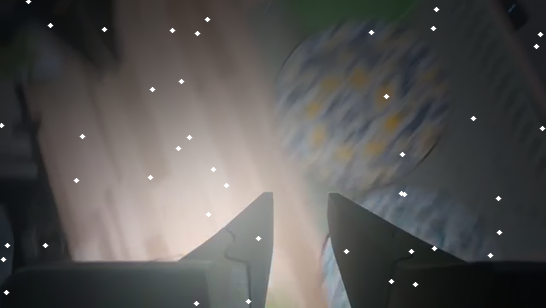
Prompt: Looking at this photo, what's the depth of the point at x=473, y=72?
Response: ~14.8 inches

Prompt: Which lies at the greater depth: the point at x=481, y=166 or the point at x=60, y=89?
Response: the point at x=60, y=89

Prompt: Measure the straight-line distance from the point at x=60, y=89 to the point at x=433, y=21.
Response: ~25.0 inches

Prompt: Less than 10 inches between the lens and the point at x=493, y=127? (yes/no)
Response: no

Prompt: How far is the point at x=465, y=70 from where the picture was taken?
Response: ~14.9 inches

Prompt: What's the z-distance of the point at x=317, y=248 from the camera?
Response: ~15.9 inches

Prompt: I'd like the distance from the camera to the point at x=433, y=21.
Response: ~15.3 inches

